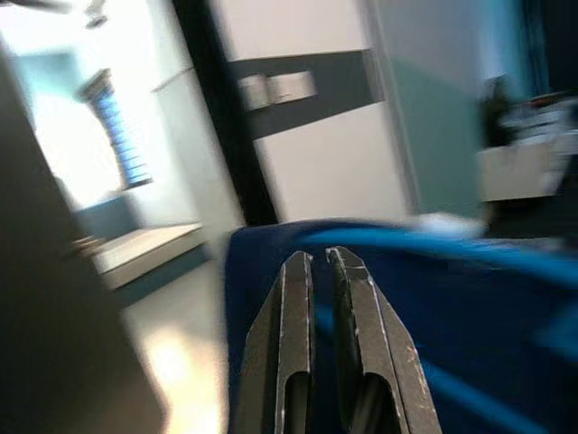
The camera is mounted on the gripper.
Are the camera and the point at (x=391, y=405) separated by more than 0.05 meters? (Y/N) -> Y
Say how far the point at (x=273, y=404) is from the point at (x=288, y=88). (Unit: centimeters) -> 112.7
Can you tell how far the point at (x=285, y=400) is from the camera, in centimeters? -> 5.8
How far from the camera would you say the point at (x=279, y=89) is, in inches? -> 42.7
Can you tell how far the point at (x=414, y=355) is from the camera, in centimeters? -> 6.8
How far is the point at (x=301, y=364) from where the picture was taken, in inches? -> 2.5
